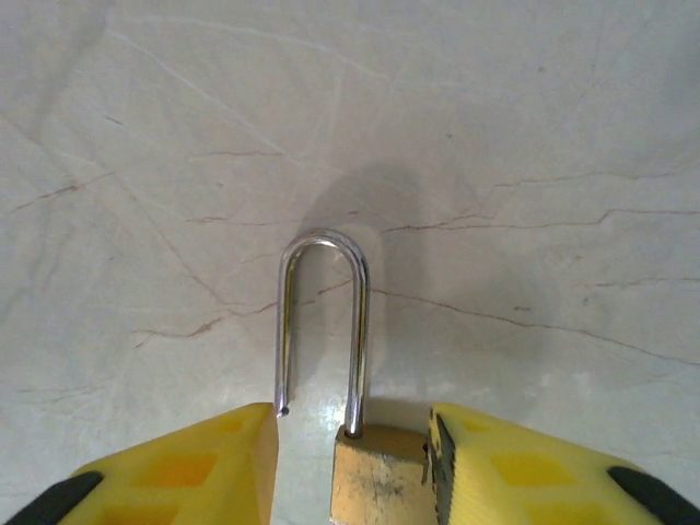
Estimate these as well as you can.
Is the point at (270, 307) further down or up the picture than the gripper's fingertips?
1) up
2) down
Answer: 1)
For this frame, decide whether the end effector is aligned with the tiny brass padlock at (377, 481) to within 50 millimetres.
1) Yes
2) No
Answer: 1)
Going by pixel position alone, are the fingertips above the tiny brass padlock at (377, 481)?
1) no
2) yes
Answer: 2)
